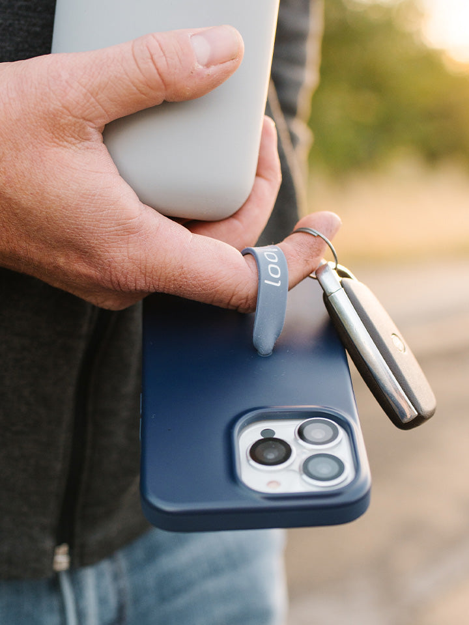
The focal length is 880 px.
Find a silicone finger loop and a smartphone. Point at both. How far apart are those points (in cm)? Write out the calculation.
Silicone finger loop: pixel (269, 296), depth: about 29.6 cm
Smartphone: pixel (248, 420), depth: about 28.7 cm
Offset in the image plane: about 4.1 cm
Depth offset = 29.6 - 28.7 = 0.9 cm
Total distance = sqrt(offset in the image plane^2 + depth offset^2) = sqrt(4.1^2 + 0.9^2) = 4.2 cm
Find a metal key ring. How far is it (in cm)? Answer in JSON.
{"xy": [324, 239], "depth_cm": 31.4}
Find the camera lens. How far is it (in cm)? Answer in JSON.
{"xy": [270, 452], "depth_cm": 28.2}
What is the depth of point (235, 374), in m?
0.299
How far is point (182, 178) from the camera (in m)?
0.276
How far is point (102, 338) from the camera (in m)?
0.357
